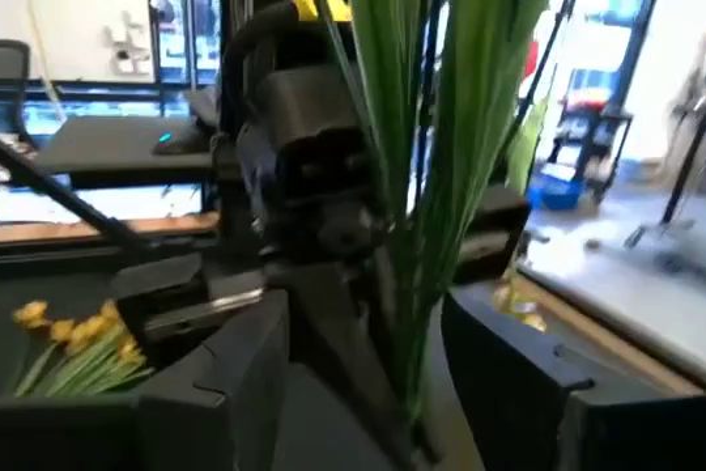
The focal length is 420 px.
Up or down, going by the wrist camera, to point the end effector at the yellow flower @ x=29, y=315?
down
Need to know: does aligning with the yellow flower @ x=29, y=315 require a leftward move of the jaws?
yes
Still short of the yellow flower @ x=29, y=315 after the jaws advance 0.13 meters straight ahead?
yes
